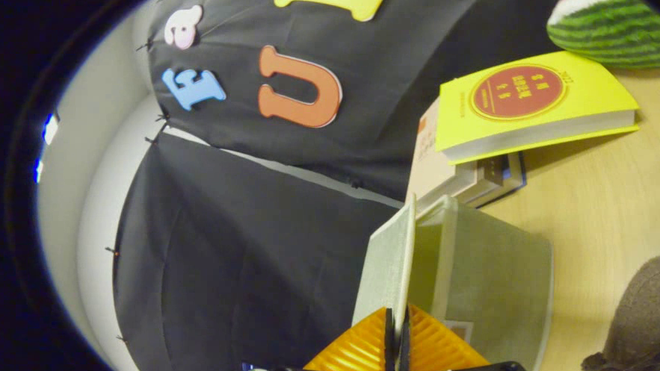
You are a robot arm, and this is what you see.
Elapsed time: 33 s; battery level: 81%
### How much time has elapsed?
33 seconds

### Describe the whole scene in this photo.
A wide-angle, sideways view shows a table with books, a fabric box and a striped, rounded item on it. Behind the table hang dark sheets, with large letter shapes attached to them. Part of a gripper is visible at the edge of the picture.

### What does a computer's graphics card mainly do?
It processes and produces the images shown on the display.

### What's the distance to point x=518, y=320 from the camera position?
13.0 centimeters.

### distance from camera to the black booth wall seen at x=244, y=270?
83.6 centimeters.

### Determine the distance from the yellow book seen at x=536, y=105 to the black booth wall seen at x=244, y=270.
99.0 centimeters.

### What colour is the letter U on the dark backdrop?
The letter U is orange.

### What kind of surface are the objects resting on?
They are resting on a light wood-coloured tabletop.

